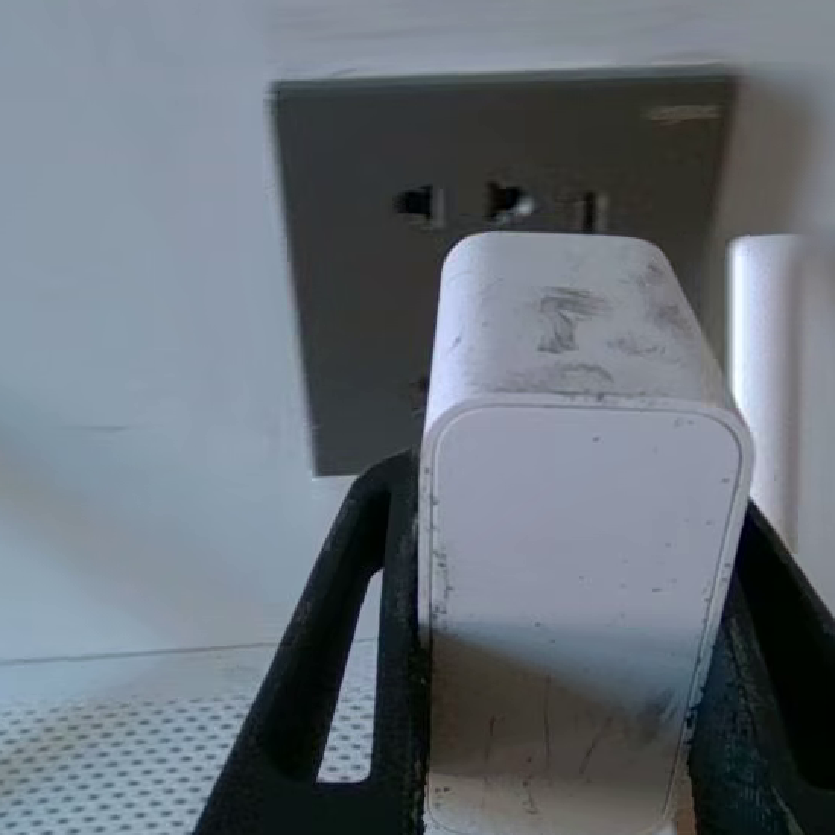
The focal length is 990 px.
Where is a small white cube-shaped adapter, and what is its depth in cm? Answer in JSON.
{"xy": [589, 454], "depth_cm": 9.1}
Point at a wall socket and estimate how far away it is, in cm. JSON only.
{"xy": [428, 157], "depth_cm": 19.3}
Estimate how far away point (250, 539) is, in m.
0.268
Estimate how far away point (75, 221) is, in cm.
20.6
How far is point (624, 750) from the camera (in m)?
0.109
